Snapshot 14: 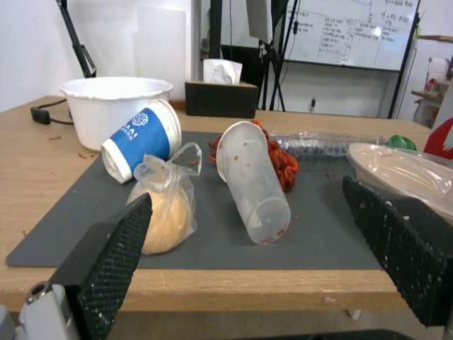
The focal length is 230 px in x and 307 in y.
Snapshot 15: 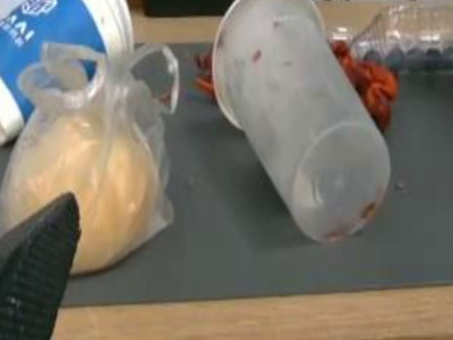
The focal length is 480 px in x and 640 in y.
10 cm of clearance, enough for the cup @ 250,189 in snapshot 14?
Yep
